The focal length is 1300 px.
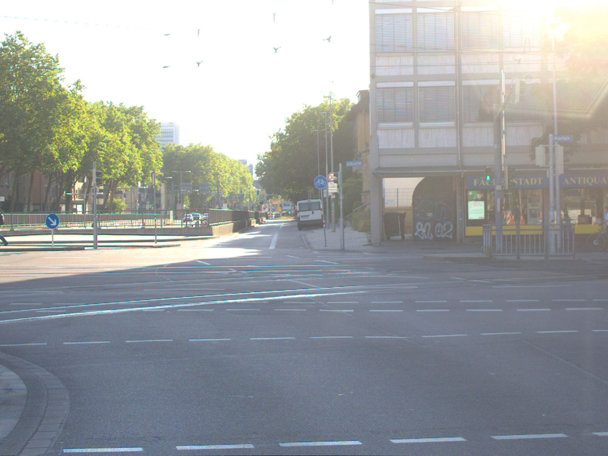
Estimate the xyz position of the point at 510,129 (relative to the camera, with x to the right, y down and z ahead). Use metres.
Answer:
(7.95, -3.79, 50.19)

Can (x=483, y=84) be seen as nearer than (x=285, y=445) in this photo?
No

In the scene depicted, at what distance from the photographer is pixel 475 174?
5338 cm

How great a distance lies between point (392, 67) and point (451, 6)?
140 inches

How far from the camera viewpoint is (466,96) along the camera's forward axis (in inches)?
2163

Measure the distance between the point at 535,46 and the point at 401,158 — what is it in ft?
23.8

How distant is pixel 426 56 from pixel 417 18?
1.61 m

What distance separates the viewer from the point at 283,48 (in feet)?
102

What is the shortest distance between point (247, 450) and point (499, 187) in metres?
46.0

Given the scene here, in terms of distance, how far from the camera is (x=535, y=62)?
5473 centimetres

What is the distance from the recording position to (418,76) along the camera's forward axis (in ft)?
181

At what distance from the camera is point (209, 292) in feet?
77.1

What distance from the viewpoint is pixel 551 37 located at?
54.6m

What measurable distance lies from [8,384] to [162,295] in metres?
11.4

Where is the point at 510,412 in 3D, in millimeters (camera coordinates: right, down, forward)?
(1541, 1370, 9752)

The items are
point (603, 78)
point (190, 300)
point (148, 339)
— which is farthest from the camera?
point (603, 78)

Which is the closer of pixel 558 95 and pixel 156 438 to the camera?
pixel 156 438

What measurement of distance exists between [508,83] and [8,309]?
3802 cm

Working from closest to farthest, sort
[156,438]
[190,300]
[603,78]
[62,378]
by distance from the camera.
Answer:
1. [156,438]
2. [62,378]
3. [190,300]
4. [603,78]

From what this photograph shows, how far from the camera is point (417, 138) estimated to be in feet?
181

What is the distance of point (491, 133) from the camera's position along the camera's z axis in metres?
55.0

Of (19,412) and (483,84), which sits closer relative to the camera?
(19,412)

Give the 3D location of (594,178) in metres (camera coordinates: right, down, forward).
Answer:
(11.81, -1.99, 53.03)
